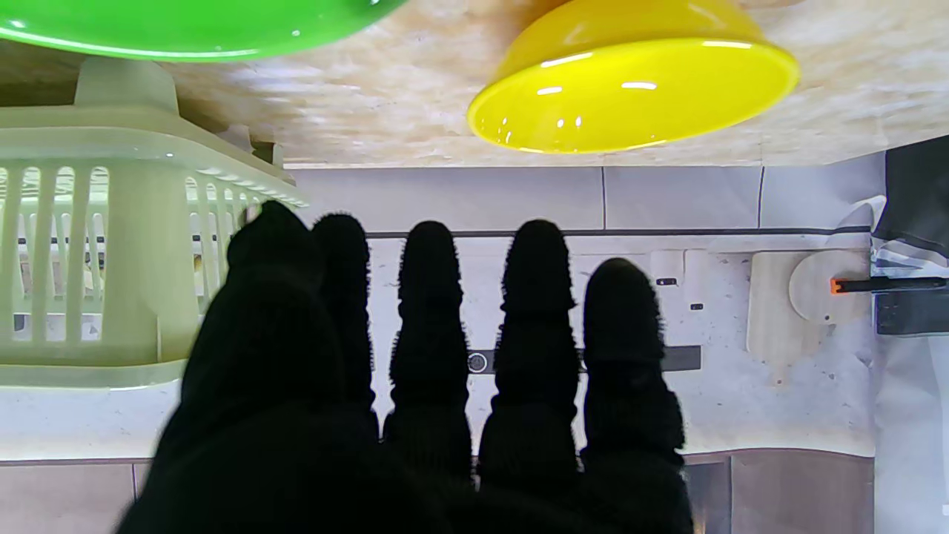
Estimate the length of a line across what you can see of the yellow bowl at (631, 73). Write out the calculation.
Actual span ≈ 12.2 cm
Edges: (495, 76), (798, 76)
Apparent span = 798 − 495 = 303 px
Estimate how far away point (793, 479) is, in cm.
60.2
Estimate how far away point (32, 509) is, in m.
0.595
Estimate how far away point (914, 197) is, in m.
0.974
